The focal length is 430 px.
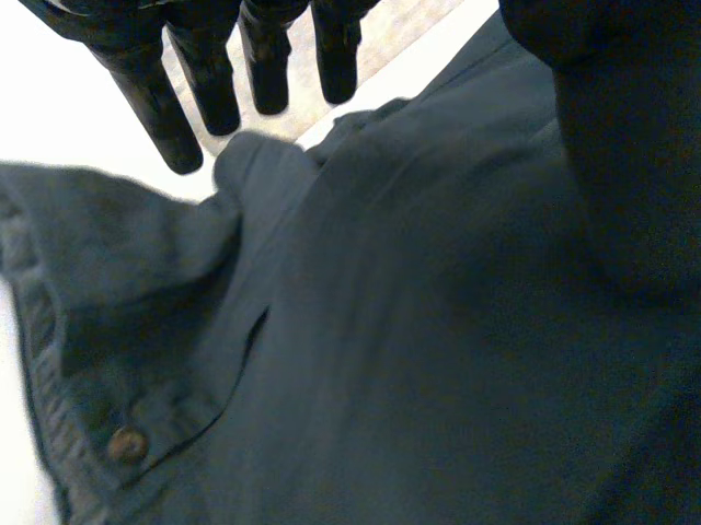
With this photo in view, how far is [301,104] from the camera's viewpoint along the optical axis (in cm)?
53.8

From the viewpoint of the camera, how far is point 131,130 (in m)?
0.512

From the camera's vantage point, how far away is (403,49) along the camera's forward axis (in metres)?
0.514

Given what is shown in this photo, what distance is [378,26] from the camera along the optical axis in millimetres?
499

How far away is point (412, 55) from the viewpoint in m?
0.486

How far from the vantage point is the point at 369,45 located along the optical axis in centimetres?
50.9

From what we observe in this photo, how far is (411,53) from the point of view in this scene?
1.617 ft

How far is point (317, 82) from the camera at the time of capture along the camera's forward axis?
0.526 metres
